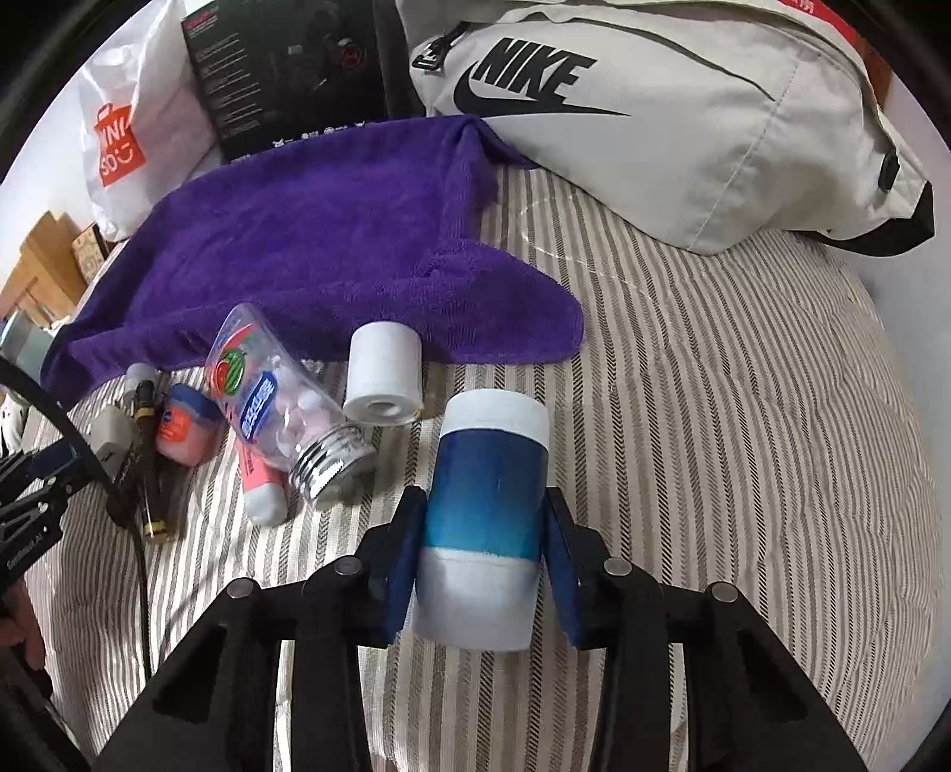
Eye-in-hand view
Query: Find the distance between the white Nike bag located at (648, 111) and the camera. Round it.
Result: 0.13 m
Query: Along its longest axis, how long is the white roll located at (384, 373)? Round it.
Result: 0.04 m
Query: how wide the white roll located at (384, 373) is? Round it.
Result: 0.03 m
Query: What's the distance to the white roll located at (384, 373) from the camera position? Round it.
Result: 0.12 m
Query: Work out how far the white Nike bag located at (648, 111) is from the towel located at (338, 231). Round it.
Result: 0.19 m
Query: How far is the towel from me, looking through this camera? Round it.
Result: 0.20 m
